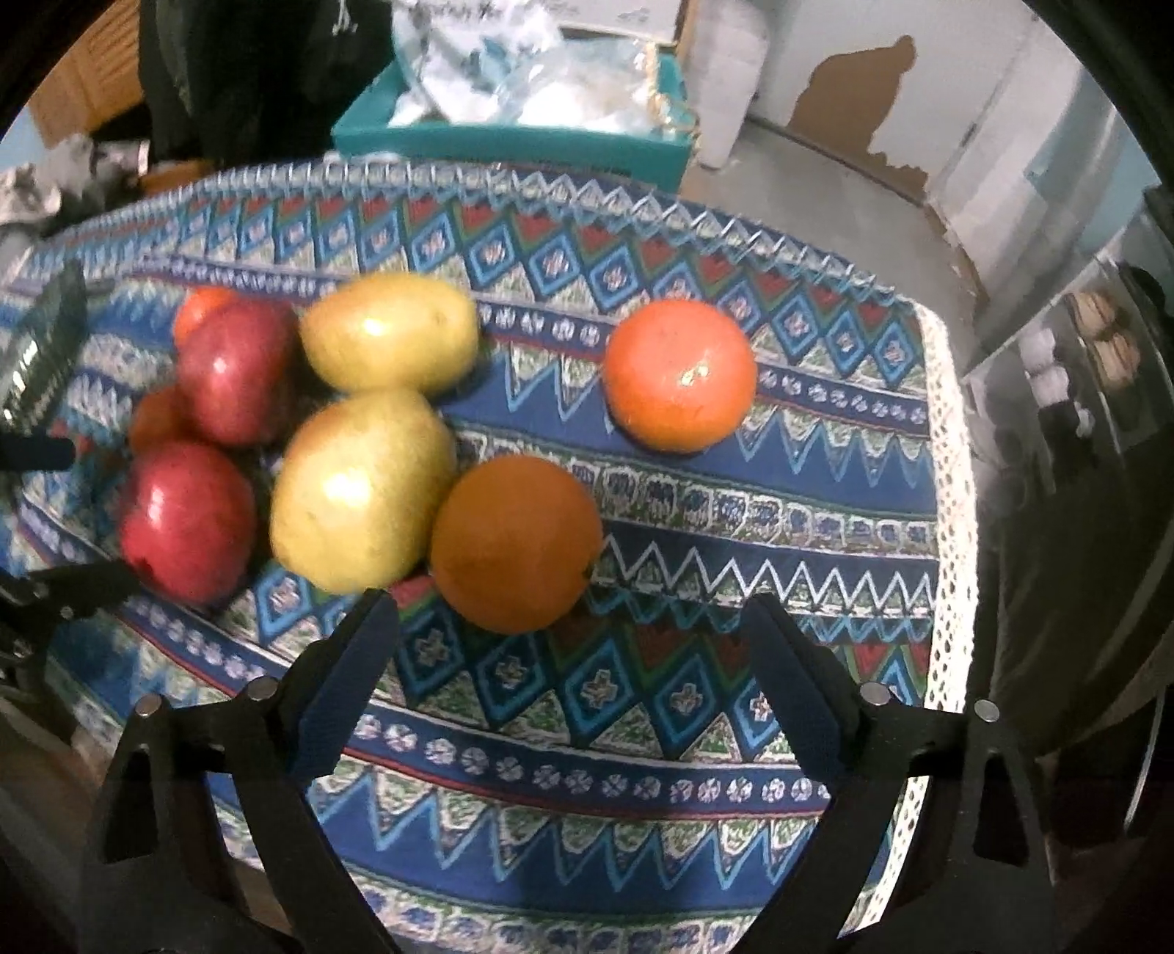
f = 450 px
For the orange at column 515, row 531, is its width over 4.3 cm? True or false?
True
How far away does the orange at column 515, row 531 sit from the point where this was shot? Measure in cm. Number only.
14
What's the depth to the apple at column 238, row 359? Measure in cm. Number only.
14
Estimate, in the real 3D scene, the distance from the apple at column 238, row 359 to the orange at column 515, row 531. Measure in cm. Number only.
13
